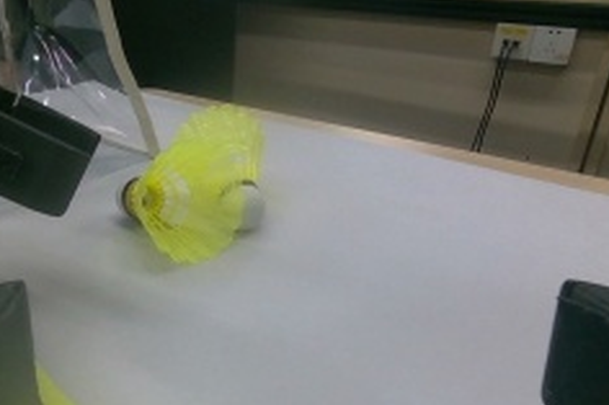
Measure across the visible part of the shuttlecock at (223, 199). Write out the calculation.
Physical span ≈ 6.6 cm
Edge pixels: (170, 146), (252, 228)
Span in the image = √((252 - 170)² + (228 - 146)²) = 116 px
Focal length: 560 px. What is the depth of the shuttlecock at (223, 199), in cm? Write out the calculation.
Depth = focal length × physical span / span in the image = 560 × 6.6 / 116 = 31.9 cm
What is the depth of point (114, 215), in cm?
35.7
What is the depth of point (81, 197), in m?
0.381
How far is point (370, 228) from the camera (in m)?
0.342
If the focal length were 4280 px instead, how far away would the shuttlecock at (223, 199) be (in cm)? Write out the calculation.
Depth = focal length × physical span / span in the image = 4280 × 6.6 / 116 = 243.5 cm
